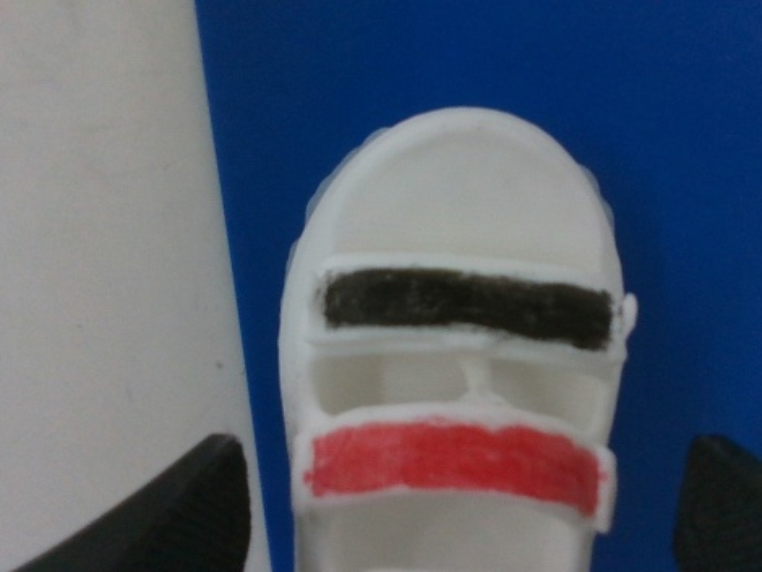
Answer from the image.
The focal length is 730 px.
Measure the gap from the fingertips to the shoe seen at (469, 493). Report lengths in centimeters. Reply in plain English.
Estimated at 1.7cm.

